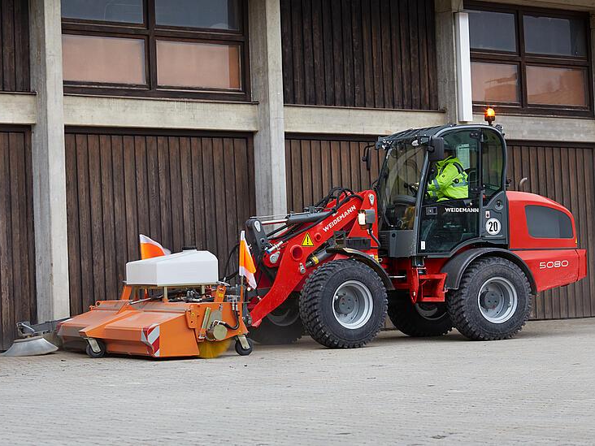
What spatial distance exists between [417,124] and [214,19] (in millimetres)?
3691

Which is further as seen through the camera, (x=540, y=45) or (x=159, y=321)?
(x=540, y=45)

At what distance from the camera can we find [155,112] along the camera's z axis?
1551 centimetres

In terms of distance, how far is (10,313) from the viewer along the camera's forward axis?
14510mm

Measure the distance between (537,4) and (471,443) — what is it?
1414cm

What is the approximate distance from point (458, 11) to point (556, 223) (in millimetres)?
4559

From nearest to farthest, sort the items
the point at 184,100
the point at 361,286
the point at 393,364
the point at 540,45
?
the point at 393,364 < the point at 361,286 < the point at 184,100 < the point at 540,45

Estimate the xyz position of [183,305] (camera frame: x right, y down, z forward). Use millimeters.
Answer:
(-1257, 904, 12220)

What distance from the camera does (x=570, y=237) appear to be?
1512cm

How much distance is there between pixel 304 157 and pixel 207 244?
2.08 metres

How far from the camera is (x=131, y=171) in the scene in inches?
607

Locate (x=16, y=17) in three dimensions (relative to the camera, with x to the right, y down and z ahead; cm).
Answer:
(-376, -275, 1483)

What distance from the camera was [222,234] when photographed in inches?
636

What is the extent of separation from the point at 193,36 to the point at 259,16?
40.7 inches

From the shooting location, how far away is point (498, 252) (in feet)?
46.7

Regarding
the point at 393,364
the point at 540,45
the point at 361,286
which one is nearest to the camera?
the point at 393,364

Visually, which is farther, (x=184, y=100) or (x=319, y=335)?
(x=184, y=100)

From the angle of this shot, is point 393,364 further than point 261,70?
No

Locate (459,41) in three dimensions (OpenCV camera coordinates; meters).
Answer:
(2.60, -2.91, 17.86)

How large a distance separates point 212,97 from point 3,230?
3.67 meters

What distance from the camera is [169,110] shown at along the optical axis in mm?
15636

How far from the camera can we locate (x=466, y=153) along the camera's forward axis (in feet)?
47.1

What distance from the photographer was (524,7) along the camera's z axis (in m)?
19.2
